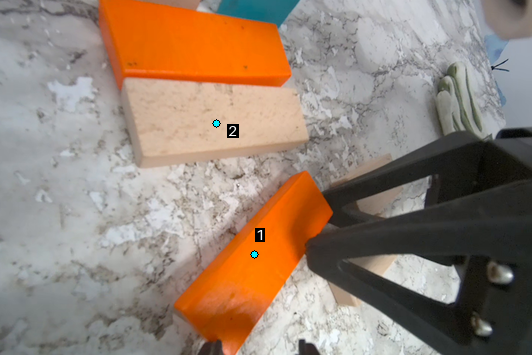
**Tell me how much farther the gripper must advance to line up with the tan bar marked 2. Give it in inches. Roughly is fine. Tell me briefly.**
About 2 inches, forward only.

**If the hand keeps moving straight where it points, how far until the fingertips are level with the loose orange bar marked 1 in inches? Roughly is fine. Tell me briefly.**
Looks like 1 inch.

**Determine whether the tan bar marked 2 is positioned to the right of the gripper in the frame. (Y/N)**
N

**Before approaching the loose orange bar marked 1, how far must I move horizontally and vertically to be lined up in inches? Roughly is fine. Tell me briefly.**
Roughly 0 inches left and 1 inch up.

